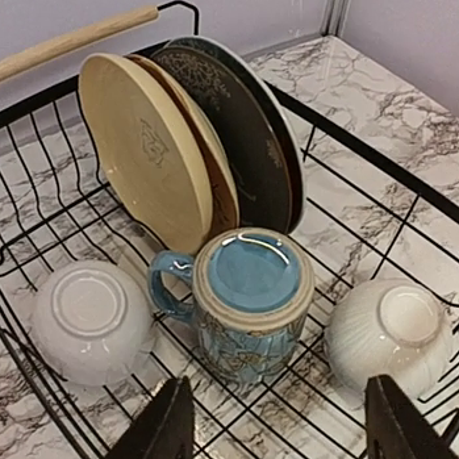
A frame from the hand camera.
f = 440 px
**Relative to the white bowl at [92, 318], is steering to the left a move away from or toward it?**
Toward

**If air were blown at the pale yellow plate at [149, 150] from the outside inward toward the photo's middle, which way would the pale yellow plate at [149, 150] be pushed, left or right?**
Right

**If this photo were rotated 180 degrees, would the white bowl at [92, 318] end up left of centre?**
No

